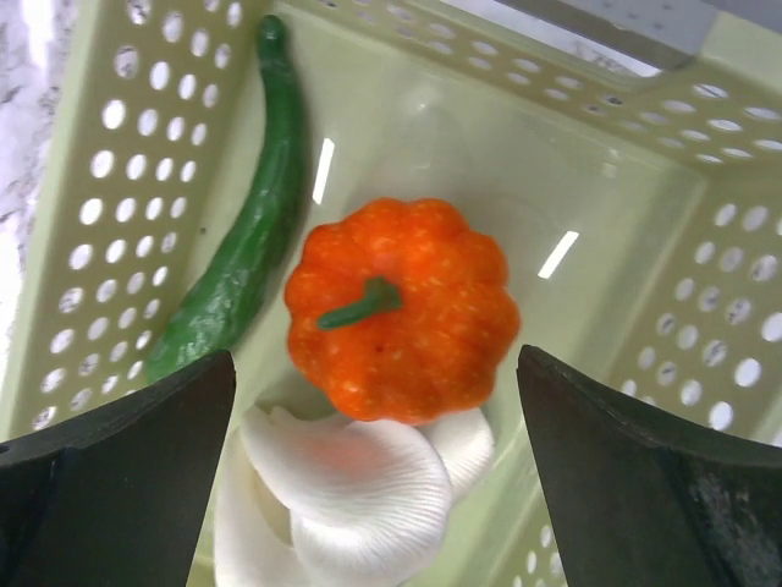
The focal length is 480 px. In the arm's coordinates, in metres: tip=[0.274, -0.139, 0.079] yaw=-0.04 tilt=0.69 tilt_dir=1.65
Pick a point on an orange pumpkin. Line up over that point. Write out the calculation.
Orange pumpkin: at (406, 317)
Spot straight below the gripper: (374, 359)
Error right in the picture ≈ 0.010 m
Error up in the picture ≈ 0.012 m
Picture right, in the arm's axes = (cos(yaw), sin(yaw)) = (cos(-0.04), sin(-0.04)) = (0.999, -0.040)
Picture up, in the arm's axes = (-sin(yaw), cos(yaw)) = (0.040, 0.999)
Move = error right × picture right + error up × picture up = 0.010 × (0.999, -0.040) + 0.012 × (0.040, 0.999) = (0.010, 0.012) m
Goal = tip + move = (0.274, -0.139) + (0.010, 0.012) = (0.284, -0.127) m
Distance to move = √(0.010² + 0.012²) = 0.016 m
Lined up before the move (within 0.02 m)? 0.016 < 0.02, so yes
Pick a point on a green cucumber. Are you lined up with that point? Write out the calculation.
Green cucumber: at (215, 312)
Spot straight below the gripper: (374, 359)
Error right in the picture ≈ -0.068 m
Error up in the picture ≈ 0.006 m
Picture right, in the arm's axes = (cos(yaw), sin(yaw)) = (cos(-0.04), sin(-0.04)) = (0.999, -0.040)
Picture up, in the arm's axes = (-sin(yaw), cos(yaw)) = (0.040, 0.999)
Move = error right × picture right + error up × picture up = -0.068 × (0.999, -0.040) + 0.006 × (0.040, 0.999) = (-0.068, 0.009) m
Goal = tip + move = (0.274, -0.139) + (-0.068, 0.009) = (0.206, -0.130) m
Distance to move = √((-0.068)² + 0.009²) = 0.069 m
Lined up (within 0.02 m)? 0.069 ≥ 0.02, so no
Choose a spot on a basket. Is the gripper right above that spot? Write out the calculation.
Basket: at (650, 176)
Spot straight below the gripper: (374, 359)
Error right in the picture ≈ 0.103 m
Error up in the picture ≈ 0.057 m
Picture right, in the arm's axes = (cos(yaw), sin(yaw)) = (cos(-0.04), sin(-0.04)) = (0.999, -0.040)
Picture up, in the arm's axes = (-sin(yaw), cos(yaw)) = (0.040, 0.999)
Move = error right × picture right + error up × picture up = 0.103 × (0.999, -0.040) + 0.057 × (0.040, 0.999) = (0.105, 0.053) m
Goal = tip + move = (0.274, -0.139) + (0.105, 0.053) = (0.379, -0.086) m
Distance to move = √(0.105² + 0.053²) = 0.118 m
Lined up (within 0.02 m)? 0.118 ≥ 0.02, so no
